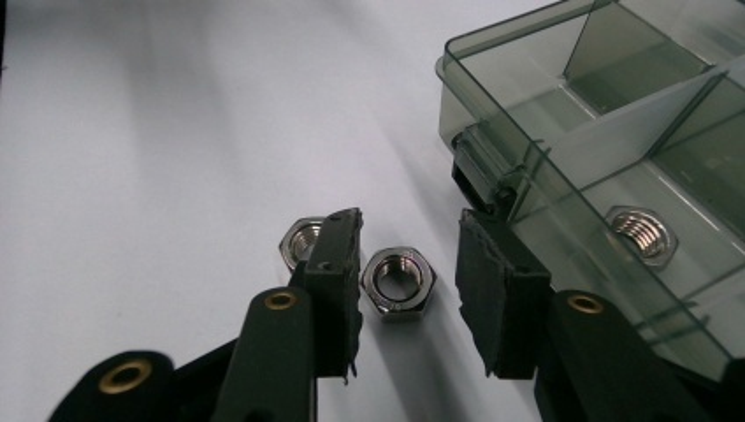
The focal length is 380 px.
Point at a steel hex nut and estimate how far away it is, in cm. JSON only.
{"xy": [399, 276], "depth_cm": 12.7}
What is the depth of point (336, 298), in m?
0.06
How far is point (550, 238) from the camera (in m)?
0.11
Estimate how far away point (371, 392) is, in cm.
11.1
